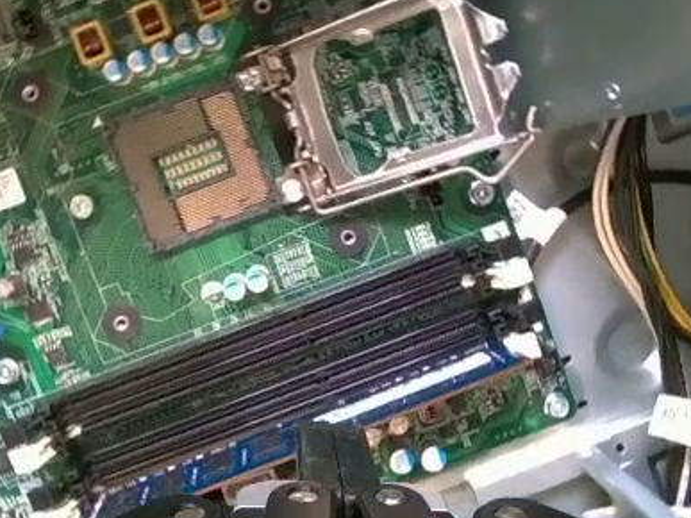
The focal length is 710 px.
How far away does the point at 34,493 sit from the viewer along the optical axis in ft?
0.658

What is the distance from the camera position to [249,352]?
0.705 feet

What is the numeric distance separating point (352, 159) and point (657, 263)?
10.3 centimetres

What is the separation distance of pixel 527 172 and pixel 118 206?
5.15 inches

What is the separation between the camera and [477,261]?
20.9 cm

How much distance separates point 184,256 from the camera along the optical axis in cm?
21.4

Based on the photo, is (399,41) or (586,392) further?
(586,392)

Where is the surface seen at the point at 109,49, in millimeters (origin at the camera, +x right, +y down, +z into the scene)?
(-69, -61, 198)

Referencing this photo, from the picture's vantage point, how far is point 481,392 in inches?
9.10

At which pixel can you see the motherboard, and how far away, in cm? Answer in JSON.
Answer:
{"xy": [66, 59], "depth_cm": 20.4}

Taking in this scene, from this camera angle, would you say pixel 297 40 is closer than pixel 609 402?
Yes

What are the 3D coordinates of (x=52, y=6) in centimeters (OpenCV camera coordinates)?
(-8.8, -7.6, 20.2)

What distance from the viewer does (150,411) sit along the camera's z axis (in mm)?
214

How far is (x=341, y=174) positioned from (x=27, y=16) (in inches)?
4.02

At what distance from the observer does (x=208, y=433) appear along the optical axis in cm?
21.6

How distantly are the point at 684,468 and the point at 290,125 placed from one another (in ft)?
0.537

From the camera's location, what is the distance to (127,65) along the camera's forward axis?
20.4cm

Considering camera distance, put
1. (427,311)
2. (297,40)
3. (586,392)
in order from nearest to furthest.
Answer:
(297,40) → (427,311) → (586,392)
